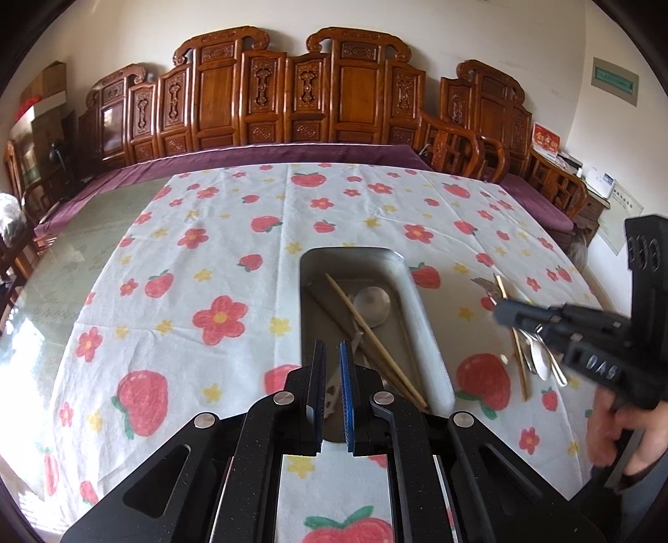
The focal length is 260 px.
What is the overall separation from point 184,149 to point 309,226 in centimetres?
114.2

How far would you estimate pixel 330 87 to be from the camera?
3.177 feet

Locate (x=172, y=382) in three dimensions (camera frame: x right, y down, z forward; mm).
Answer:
(-169, 104, 217)

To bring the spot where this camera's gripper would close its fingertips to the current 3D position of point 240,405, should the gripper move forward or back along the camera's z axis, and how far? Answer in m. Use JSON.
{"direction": "forward", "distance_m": 0.084}

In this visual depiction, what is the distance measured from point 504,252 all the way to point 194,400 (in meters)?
0.543

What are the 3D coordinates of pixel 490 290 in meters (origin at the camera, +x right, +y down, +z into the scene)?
(0.230, 0.009, 0.327)

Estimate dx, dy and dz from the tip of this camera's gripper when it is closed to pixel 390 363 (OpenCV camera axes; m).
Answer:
(0.059, 0.047, 0.121)

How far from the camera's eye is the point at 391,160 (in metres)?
0.978

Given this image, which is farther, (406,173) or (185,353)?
(406,173)

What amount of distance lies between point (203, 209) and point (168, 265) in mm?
159

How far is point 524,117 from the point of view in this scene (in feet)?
3.337

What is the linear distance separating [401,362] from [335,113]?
47.51 inches

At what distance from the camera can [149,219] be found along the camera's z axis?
0.420 metres

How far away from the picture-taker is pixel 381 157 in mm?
994

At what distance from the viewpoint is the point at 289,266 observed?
347mm

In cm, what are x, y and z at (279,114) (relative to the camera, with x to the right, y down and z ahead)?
(-26.0, -81.6, 102.2)

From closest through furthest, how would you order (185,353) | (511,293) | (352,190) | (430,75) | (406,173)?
(185,353) < (511,293) < (352,190) < (406,173) < (430,75)

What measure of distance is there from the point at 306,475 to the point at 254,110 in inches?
52.94

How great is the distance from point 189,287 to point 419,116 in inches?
51.26

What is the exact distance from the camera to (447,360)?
26.2cm

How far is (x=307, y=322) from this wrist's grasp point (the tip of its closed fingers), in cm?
15.8

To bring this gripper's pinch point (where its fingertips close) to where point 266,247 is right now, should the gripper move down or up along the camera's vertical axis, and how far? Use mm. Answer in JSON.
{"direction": "up", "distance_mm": 90}

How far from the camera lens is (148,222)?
0.414 meters

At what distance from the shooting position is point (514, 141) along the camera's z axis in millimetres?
1114

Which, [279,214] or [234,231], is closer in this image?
[234,231]

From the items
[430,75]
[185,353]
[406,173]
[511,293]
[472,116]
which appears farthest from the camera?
[472,116]

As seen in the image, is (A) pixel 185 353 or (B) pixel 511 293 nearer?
(A) pixel 185 353
